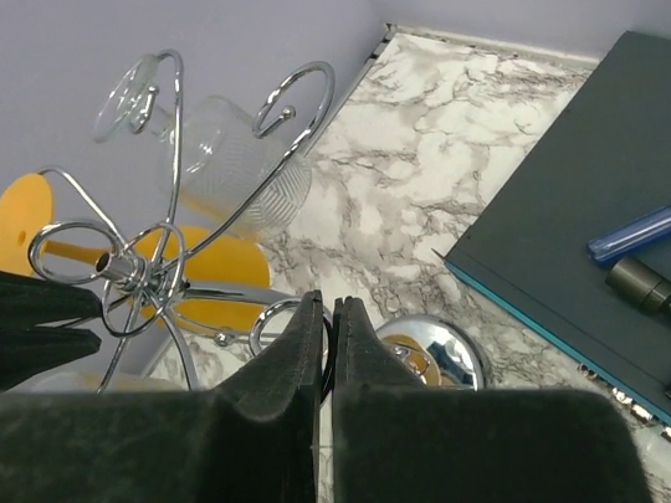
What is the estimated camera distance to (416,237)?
0.54 metres

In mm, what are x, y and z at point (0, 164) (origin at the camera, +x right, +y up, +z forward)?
(-350, 91, 518)

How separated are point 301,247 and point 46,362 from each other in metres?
0.43

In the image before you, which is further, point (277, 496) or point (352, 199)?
point (352, 199)

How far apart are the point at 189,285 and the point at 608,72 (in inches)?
17.00

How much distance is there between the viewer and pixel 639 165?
0.40 meters

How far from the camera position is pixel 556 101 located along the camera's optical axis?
1.687 feet

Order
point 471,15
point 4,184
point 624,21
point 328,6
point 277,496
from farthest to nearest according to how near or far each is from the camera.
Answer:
point 328,6 > point 471,15 > point 4,184 > point 624,21 > point 277,496

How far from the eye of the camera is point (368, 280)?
553 millimetres

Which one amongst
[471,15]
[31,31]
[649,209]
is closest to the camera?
[649,209]

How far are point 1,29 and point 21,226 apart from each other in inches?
12.33

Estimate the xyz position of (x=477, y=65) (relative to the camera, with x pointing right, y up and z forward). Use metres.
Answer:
(0.177, 0.232, 0.593)

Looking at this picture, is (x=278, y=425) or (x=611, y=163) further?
(x=611, y=163)

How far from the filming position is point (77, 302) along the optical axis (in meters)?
0.23

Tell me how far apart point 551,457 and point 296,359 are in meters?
0.07

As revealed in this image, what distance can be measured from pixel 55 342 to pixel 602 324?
0.36m

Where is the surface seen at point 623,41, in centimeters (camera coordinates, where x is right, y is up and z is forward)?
(27.8, 20.3, 45.0)

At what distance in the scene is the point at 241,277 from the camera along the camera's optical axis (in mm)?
385

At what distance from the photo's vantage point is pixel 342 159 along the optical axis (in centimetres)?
65.2

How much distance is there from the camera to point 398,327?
1.639 ft

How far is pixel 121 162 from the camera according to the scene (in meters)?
0.59

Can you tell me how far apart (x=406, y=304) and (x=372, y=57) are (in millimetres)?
418

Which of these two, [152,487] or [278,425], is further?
[278,425]
